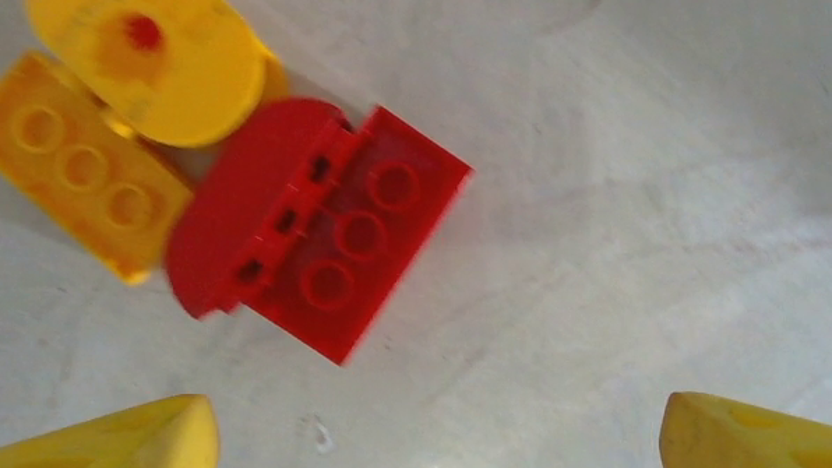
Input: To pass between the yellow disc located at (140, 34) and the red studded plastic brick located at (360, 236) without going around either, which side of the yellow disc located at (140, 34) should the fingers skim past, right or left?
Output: right
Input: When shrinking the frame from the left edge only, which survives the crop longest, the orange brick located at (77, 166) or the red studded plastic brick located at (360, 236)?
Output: the red studded plastic brick
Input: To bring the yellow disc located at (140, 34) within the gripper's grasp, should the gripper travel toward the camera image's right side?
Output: no
